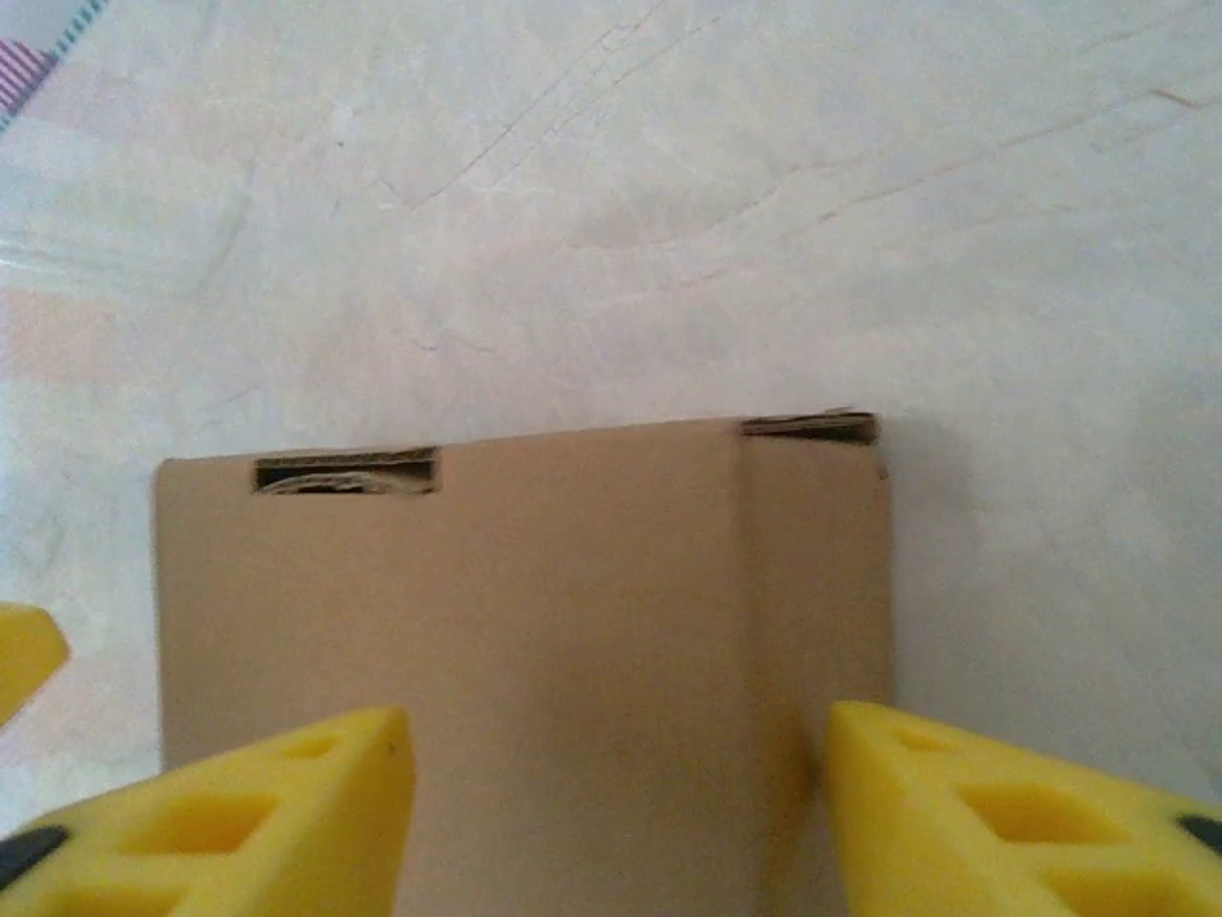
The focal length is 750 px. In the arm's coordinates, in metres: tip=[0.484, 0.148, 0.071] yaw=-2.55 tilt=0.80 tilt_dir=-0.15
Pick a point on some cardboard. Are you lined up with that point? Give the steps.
Cardboard: pixel (617, 621)
Spot straight below the gripper: (620, 741)
Offset right in the image ≈ 0.000 m
Offset up in the image ≈ 0.014 m
Image right, in the arm's axes = (cos(yaw), sin(yaw)) = (cos(-2.55), sin(-2.55)) = (-0.830, -0.558)
Image up, in the arm's axes = (-sin(yaw), cos(yaw)) = (0.558, -0.830)
Move = offset right * image right + offset up * image up = 0.000 * (-0.830, -0.558) + 0.014 * (0.558, -0.830) = (0.008, -0.012) m
New position = tip + move = (0.484, 0.148) + (0.008, -0.012) = (0.492, 0.136) m
Distance to move = sqrt(0.008^2 + (-0.012)^2) = 0.014 m
Lined up (within 0.02 m)? 0.014 < 0.02, so yes
